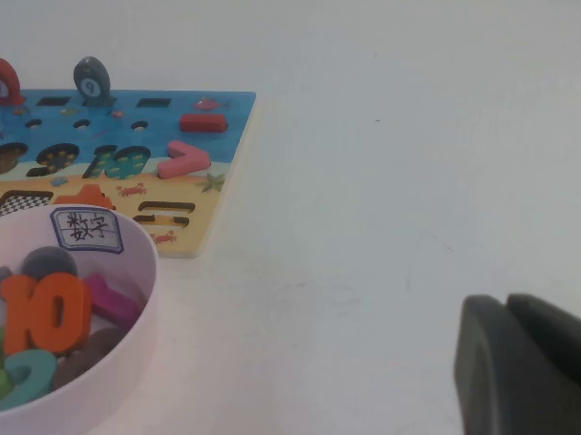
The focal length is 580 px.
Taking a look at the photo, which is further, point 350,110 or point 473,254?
point 350,110

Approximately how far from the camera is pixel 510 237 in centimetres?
30.5

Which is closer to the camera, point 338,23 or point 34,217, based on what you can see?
point 34,217

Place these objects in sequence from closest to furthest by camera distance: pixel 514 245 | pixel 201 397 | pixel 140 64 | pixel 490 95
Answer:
1. pixel 201 397
2. pixel 514 245
3. pixel 490 95
4. pixel 140 64

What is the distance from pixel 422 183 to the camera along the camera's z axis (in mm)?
346

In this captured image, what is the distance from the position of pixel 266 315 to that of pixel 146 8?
17.46 inches

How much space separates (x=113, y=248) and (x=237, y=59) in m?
0.27

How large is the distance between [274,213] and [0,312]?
0.15m

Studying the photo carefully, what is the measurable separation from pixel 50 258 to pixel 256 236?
0.11 metres

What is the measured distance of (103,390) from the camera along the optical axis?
0.746 feet

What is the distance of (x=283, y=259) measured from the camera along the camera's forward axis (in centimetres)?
30.7

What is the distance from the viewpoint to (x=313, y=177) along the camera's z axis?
1.179 feet

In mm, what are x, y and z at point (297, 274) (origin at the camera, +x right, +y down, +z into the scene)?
(4, 30, 298)

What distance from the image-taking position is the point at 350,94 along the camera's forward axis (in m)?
0.43

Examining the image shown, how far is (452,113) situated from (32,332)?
0.29m

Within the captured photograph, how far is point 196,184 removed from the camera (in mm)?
357

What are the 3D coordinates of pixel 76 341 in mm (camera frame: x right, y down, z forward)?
(-94, 55, 254)

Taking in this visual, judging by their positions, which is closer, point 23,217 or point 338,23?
point 23,217

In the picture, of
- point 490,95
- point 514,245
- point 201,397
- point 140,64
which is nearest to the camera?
point 201,397

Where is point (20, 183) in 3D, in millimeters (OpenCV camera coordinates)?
(-175, -22, 375)

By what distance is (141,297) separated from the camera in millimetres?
276

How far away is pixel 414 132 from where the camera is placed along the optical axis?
38.8 centimetres

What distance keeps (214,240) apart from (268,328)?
71 millimetres
